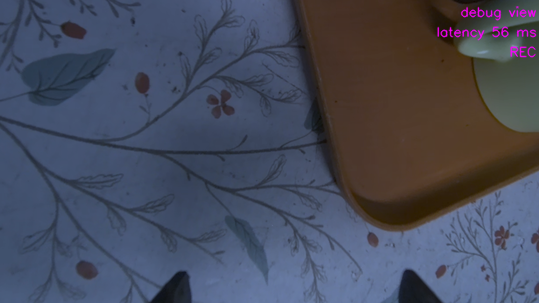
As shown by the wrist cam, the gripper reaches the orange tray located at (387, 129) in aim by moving up.
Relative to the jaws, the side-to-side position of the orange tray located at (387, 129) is 5.2 cm to the right.
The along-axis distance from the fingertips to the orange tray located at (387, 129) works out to 7.9 cm.
